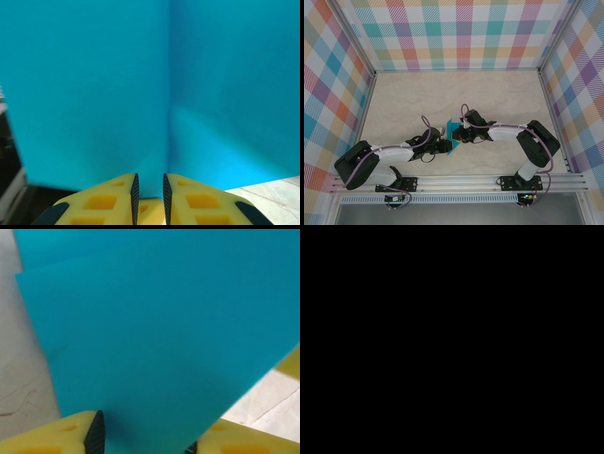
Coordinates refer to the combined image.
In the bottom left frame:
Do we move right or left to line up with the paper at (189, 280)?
right

